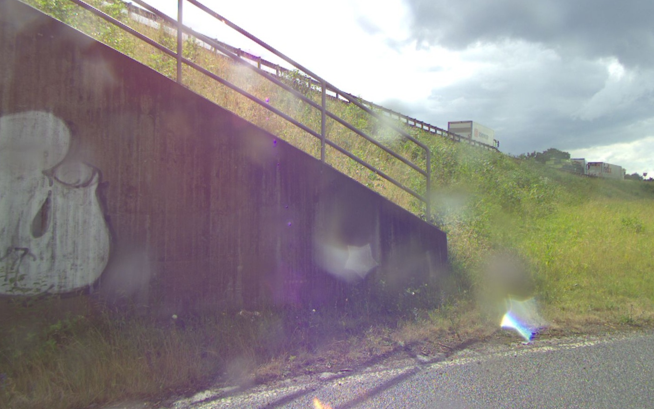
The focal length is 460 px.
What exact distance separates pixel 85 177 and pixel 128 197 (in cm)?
51

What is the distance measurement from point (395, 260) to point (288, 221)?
1801 mm

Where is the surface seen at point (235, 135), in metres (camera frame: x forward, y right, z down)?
(5.84, -1.20, -0.86)

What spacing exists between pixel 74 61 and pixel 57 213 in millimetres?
1632

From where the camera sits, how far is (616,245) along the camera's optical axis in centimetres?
1093

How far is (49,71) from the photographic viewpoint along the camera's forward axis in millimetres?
4654

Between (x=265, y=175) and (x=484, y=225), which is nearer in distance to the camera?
(x=265, y=175)

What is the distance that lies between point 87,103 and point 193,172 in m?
1.41

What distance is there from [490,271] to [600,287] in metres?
1.71

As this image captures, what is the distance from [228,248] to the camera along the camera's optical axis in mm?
5785

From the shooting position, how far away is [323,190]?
21.4ft

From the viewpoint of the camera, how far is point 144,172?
17.2ft

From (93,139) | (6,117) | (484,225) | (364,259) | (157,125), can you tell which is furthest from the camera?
(484,225)

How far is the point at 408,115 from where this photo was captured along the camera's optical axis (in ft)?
111

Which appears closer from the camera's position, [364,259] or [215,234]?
[215,234]

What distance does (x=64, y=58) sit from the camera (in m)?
4.73

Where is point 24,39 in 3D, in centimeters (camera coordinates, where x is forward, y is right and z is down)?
(448, -319, -166)

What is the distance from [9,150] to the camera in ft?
14.6

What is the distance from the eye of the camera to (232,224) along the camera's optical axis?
5.78 m

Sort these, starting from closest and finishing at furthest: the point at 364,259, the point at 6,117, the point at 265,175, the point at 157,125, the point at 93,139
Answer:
the point at 6,117 < the point at 93,139 < the point at 157,125 < the point at 265,175 < the point at 364,259

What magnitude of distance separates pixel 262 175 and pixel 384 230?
2071mm

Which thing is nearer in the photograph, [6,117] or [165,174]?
[6,117]

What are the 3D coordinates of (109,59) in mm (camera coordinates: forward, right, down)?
(5014, -2512, -1607)
